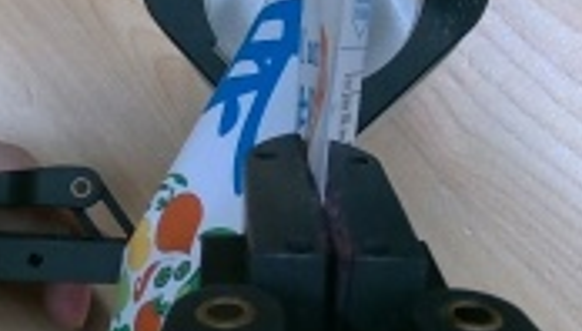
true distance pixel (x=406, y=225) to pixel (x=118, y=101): 201 mm
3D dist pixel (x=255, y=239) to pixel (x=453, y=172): 193 mm
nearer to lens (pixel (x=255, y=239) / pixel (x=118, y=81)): Pixel (x=255, y=239)
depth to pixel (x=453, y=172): 265 mm
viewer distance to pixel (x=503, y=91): 267 mm
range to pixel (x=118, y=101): 269 mm
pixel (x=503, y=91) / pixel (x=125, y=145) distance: 139 mm
